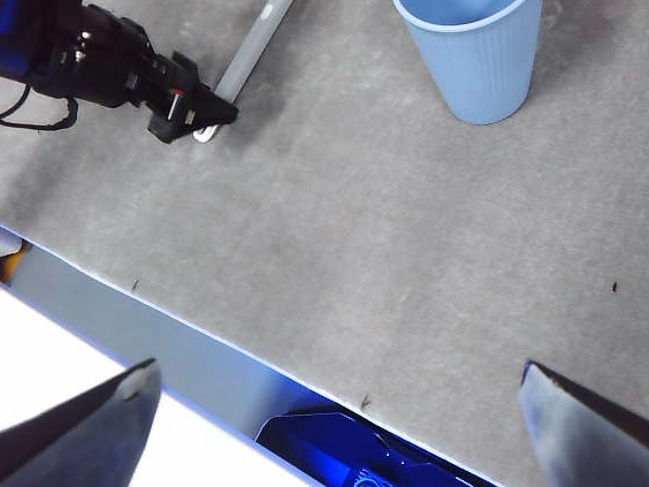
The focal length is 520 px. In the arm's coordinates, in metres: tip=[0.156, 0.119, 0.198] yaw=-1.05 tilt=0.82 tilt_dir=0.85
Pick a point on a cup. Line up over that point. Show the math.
Cup: at (480, 56)
Spot straight below the gripper: (446, 439)
Offset right in the picture ~ 0.043 m
Offset up in the picture ~ 0.190 m
Picture right, in the arm's axes = (cos(yaw), sin(yaw)) = (cos(-1.05), sin(-1.05)) = (0.498, -0.867)
Picture up, in the arm's axes = (-sin(yaw), cos(yaw)) = (0.867, 0.498)
Move = offset right * picture right + offset up * picture up = 0.043 * (0.498, -0.867) + 0.190 * (0.867, 0.498) = (0.186, 0.057) m
Goal = tip + move = (0.156, 0.119) + (0.186, 0.057) = (0.342, 0.176) m
Distance to move = sqrt(0.186**2 + 0.057**2) = 0.195 m
Lined up before moving (within 0.02 m)? 0.195 >= 0.02, so no
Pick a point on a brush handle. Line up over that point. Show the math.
Brush handle: at (253, 45)
Spot straight below the gripper: (446, 439)
Offset right in the picture ~ -0.140 m
Offset up in the picture ~ 0.322 m
Picture right, in the arm's axes = (cos(yaw), sin(yaw)) = (cos(-1.05), sin(-1.05)) = (0.498, -0.867)
Picture up, in the arm's axes = (-sin(yaw), cos(yaw)) = (0.867, 0.498)
Move = offset right * picture right + offset up * picture up = -0.140 * (0.498, -0.867) + 0.322 * (0.867, 0.498) = (0.209, 0.282) m
Goal = tip + move = (0.156, 0.119) + (0.209, 0.282) = (0.365, 0.401) m
Distance to move = sqrt(0.209**2 + 0.282**2) = 0.351 m
Lined up before moving (within 0.02 m)? 0.351 >= 0.02, so no
